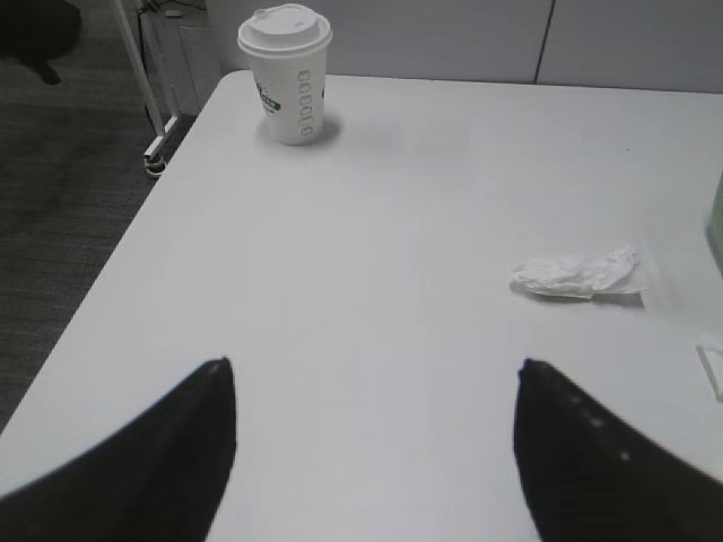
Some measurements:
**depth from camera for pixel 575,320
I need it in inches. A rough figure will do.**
approximately 17in

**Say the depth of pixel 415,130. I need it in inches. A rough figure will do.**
approximately 24in

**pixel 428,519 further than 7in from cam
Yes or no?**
yes

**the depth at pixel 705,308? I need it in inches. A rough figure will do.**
approximately 17in

